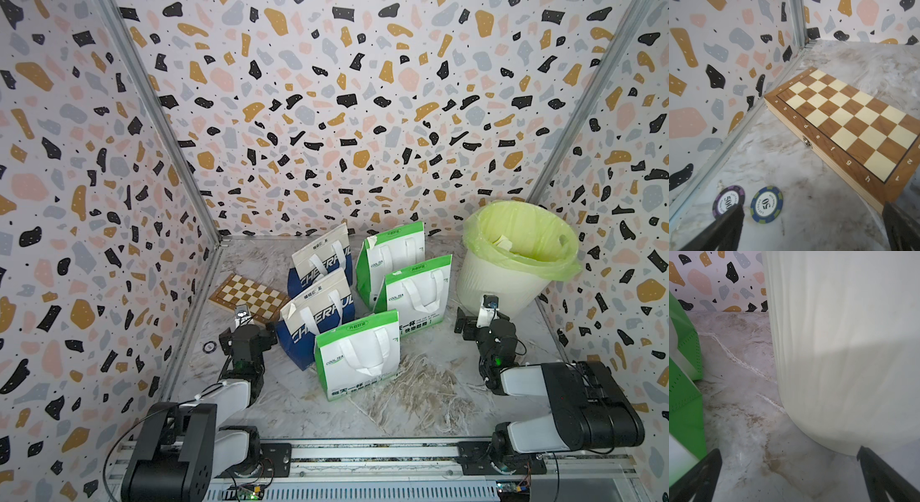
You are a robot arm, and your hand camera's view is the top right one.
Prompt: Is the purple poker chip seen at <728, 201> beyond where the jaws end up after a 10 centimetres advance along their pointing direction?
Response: no

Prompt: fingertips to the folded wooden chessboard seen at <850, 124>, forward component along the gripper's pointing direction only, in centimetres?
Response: 11.5 centimetres

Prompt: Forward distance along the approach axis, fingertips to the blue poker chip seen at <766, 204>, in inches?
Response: 2.1 inches

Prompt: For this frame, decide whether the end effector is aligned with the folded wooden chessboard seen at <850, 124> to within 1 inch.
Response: no

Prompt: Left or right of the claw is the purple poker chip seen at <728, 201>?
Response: left

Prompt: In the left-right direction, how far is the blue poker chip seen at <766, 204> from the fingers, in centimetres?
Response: 5.8 centimetres left

